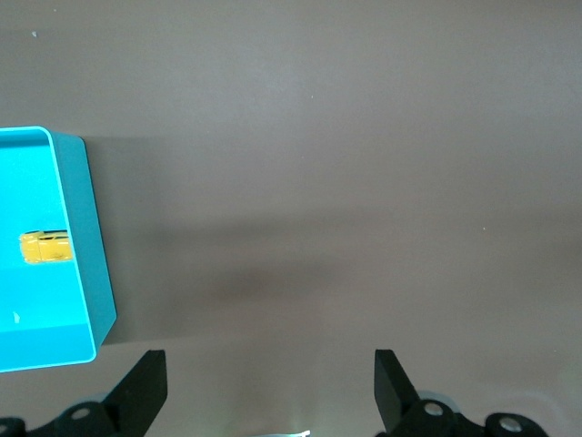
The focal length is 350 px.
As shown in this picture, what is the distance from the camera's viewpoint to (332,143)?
1.821ft

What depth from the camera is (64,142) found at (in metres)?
0.450

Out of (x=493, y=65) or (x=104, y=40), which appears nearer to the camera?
(x=104, y=40)

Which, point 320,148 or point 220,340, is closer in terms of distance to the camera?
point 320,148

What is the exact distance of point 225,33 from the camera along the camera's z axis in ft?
1.647

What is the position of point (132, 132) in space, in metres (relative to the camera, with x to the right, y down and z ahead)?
(-0.240, -0.134, 0.521)

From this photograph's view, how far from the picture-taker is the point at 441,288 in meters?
0.637

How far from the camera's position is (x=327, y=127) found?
549mm

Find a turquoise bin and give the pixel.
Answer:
[86,237]

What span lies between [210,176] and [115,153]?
0.144 m

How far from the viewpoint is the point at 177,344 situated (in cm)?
61.1

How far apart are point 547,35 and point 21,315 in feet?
3.128

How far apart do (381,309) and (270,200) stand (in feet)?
0.923

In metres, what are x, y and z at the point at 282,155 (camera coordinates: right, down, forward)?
(-0.018, -0.105, 0.551)

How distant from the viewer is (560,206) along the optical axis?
2.040ft

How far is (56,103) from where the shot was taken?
0.502 metres

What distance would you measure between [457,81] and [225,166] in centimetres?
38.8

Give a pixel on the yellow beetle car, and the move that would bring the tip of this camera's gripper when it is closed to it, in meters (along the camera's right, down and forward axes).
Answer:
(45, 248), offset (-0.357, -0.024, 0.353)

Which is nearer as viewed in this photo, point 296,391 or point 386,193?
point 386,193
